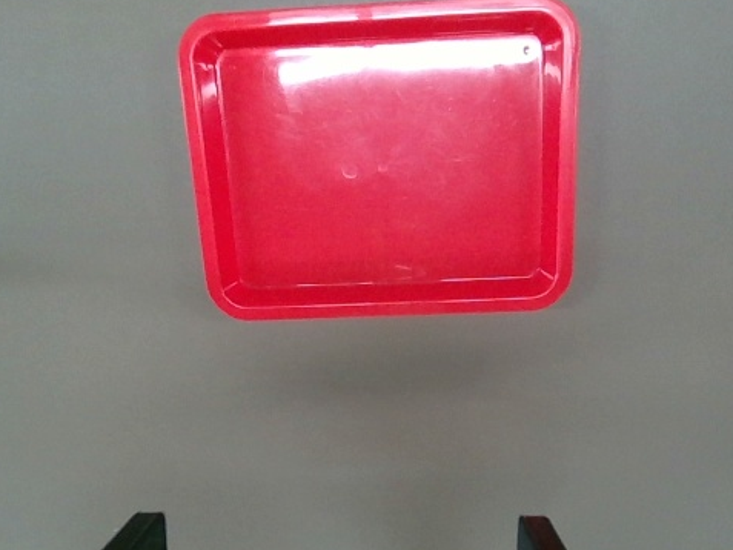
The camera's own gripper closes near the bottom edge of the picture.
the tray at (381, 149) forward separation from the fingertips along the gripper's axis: 15.3 inches
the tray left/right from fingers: 0.4 inches right
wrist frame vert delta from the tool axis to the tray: 6.6 inches up
